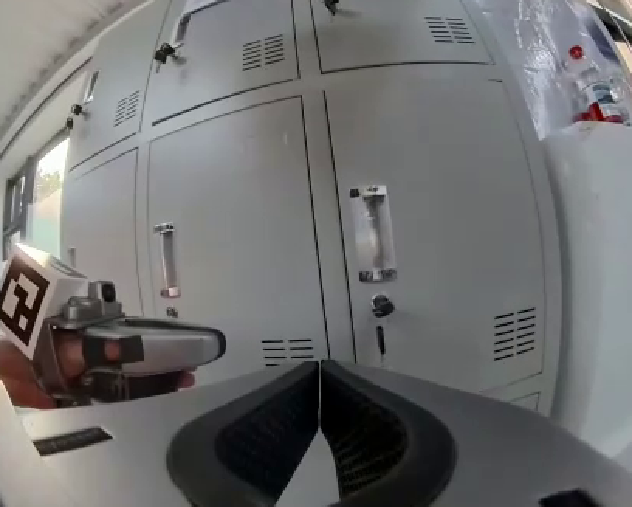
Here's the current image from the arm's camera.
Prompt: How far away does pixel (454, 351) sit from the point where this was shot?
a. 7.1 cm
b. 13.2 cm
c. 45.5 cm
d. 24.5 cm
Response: d. 24.5 cm

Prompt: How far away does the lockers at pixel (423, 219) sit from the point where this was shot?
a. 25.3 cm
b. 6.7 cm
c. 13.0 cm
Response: a. 25.3 cm

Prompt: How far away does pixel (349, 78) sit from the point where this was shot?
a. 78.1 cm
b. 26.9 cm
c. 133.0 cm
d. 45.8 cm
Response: b. 26.9 cm

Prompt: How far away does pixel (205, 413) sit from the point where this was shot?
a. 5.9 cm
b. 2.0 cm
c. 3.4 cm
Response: a. 5.9 cm

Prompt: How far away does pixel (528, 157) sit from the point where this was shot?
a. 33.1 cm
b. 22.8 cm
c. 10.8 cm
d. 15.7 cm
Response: b. 22.8 cm

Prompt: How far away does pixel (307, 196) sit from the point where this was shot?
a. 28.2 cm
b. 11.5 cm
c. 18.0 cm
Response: a. 28.2 cm

